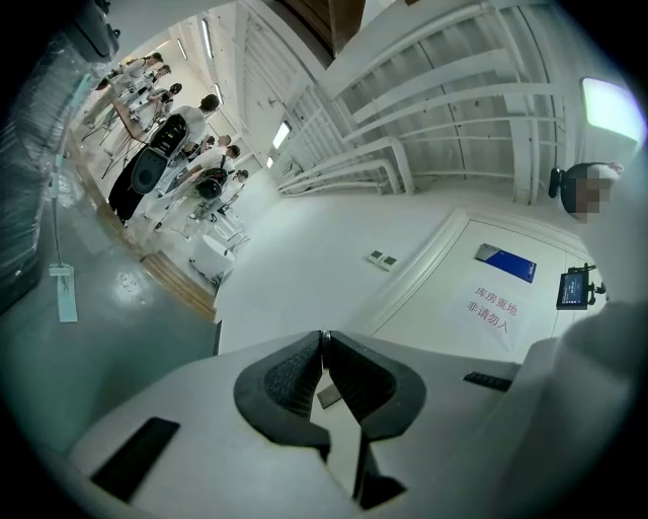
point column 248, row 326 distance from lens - 1.09 metres.
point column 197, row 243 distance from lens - 2.08 metres.
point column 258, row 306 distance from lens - 1.23 metres.
